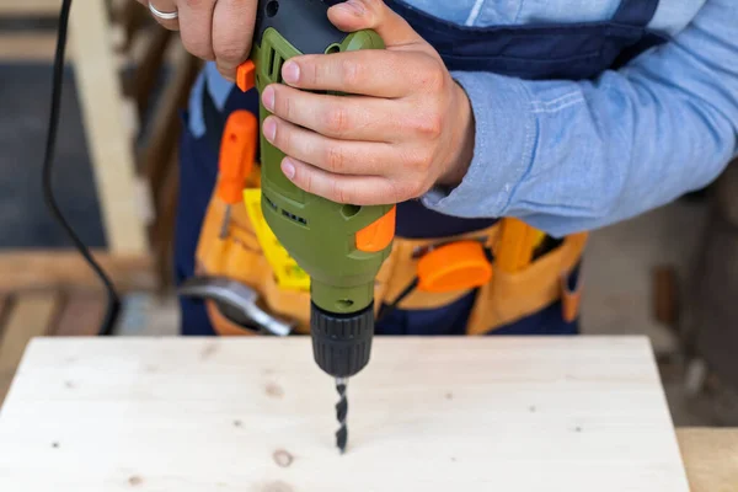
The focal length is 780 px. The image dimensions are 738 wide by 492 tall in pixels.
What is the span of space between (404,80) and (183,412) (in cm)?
37

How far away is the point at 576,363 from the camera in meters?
0.76

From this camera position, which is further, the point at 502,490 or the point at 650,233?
the point at 650,233

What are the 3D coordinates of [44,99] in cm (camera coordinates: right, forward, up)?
(-93, 224, 42)

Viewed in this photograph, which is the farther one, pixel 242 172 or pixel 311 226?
pixel 242 172

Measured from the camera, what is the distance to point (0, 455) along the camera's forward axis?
2.18ft

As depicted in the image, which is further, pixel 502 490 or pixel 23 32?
pixel 23 32

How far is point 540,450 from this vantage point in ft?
2.23

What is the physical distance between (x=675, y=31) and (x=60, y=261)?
148 cm

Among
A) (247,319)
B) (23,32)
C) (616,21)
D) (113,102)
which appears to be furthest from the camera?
(23,32)

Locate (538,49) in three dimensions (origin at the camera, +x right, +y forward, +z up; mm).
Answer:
(149, 688, 173)

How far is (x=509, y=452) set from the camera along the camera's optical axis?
2.23 ft

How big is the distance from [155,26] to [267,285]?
125 cm

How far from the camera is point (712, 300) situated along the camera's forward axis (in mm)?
1512

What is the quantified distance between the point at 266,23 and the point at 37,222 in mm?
1573

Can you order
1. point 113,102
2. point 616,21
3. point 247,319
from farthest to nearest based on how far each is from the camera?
point 113,102 → point 247,319 → point 616,21

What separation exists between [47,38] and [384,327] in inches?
74.7

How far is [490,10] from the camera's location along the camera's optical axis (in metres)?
0.65

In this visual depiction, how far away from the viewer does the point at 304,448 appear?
0.68 metres

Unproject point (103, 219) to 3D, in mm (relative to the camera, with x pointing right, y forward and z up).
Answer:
(-653, 1924, 65)

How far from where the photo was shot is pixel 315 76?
1.63 ft

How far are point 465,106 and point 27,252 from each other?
1491 mm

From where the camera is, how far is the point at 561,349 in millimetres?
779
